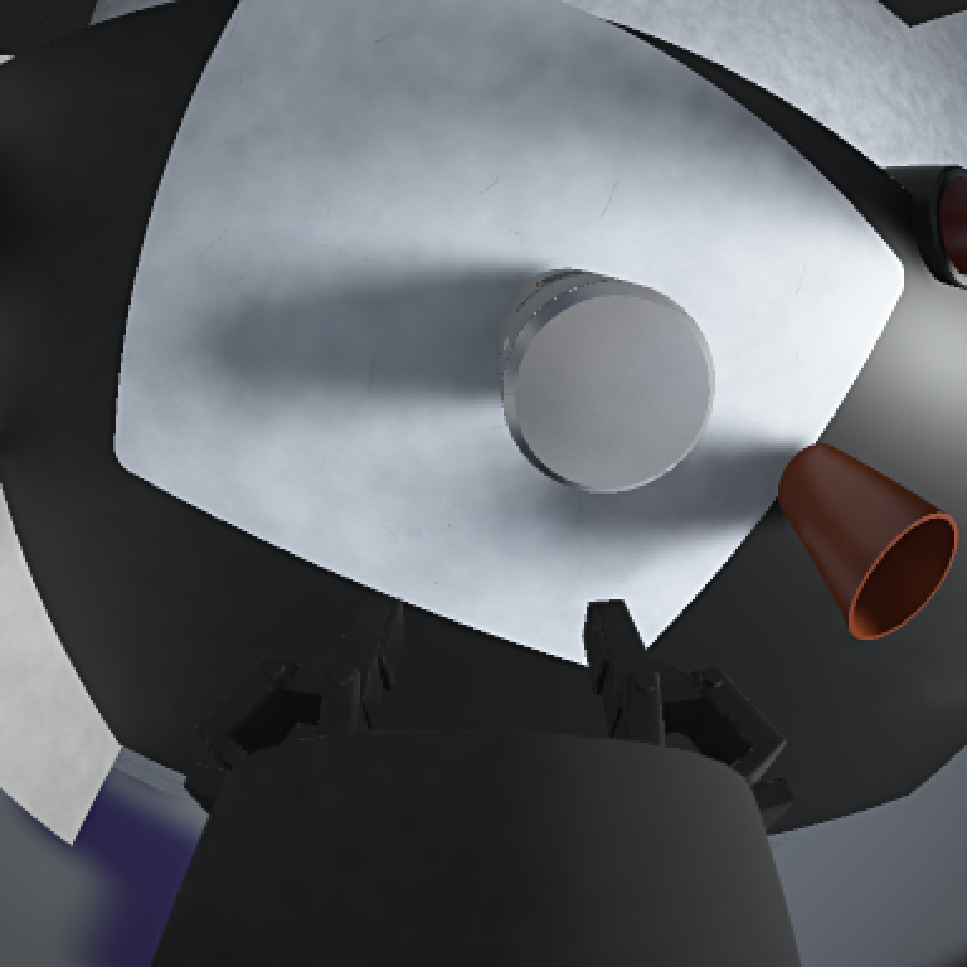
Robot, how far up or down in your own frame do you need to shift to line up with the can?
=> Up by 0.048 m.
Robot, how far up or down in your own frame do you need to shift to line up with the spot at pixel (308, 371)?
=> Up by 0.027 m.
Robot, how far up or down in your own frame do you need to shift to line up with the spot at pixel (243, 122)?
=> Up by 0.181 m.
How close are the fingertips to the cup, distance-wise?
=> 0.207 m.
